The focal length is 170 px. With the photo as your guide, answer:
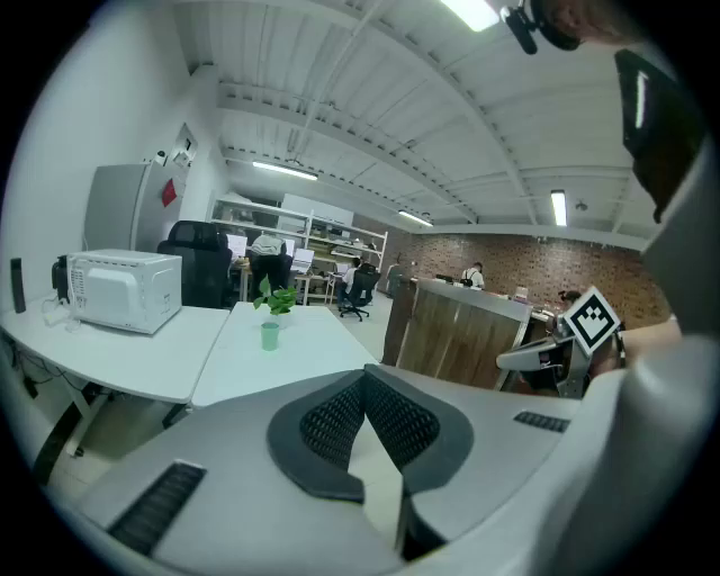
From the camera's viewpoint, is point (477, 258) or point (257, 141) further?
point (477, 258)

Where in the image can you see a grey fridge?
(113,213)

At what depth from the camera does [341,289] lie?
10.834 feet

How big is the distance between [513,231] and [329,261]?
4.203 m

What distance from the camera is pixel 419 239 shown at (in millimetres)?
5444

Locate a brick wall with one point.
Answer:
(529, 261)

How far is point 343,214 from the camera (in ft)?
19.014

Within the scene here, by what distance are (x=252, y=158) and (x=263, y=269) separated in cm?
263.3

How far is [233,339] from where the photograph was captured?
21.10 inches

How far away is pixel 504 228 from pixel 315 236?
168.09 inches

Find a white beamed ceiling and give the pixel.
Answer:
(371, 100)

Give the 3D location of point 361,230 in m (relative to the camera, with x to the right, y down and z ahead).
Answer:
(0.006, -1.348, 3.971)

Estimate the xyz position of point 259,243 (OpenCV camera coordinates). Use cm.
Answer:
(-103.9, -43.0, 154.6)

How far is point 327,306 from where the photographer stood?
3604 mm

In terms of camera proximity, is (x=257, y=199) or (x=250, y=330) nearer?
(x=250, y=330)

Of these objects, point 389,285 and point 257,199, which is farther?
point 389,285

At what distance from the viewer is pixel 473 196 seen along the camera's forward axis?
2.814 m

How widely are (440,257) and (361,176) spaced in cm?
311.1

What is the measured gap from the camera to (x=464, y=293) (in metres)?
0.861

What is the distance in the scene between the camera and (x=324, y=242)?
142.25 inches
